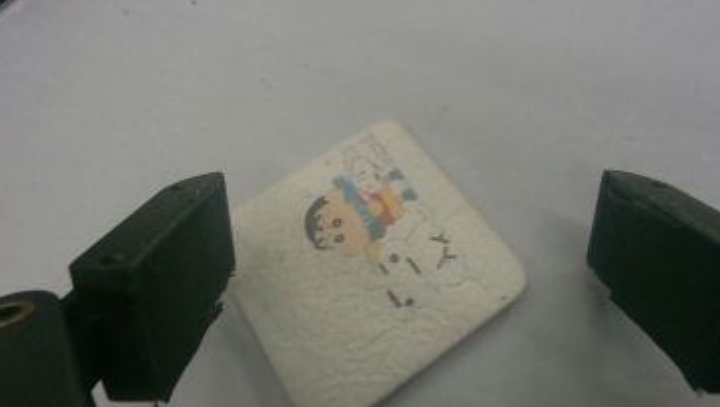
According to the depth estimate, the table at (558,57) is thirteen centimetres from the camera.
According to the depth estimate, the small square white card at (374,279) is ten centimetres from the camera.
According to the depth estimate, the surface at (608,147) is eleven centimetres from the camera.
